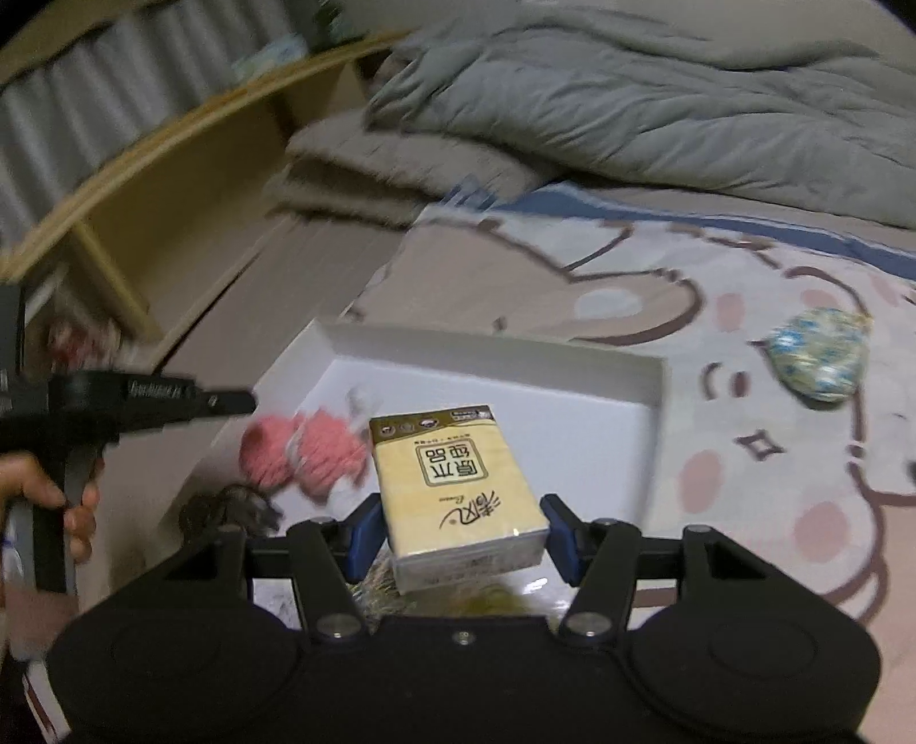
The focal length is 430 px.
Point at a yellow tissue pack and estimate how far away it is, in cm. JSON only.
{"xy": [462, 513], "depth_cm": 11.8}
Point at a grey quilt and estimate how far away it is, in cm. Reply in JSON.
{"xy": [612, 94], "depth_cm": 47.1}
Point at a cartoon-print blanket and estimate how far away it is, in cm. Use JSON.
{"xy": [812, 486], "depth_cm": 20.2}
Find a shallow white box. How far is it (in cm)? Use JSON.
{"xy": [577, 411], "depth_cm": 29.9}
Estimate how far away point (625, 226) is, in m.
0.414
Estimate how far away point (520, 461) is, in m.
0.285
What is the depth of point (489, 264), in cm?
44.2
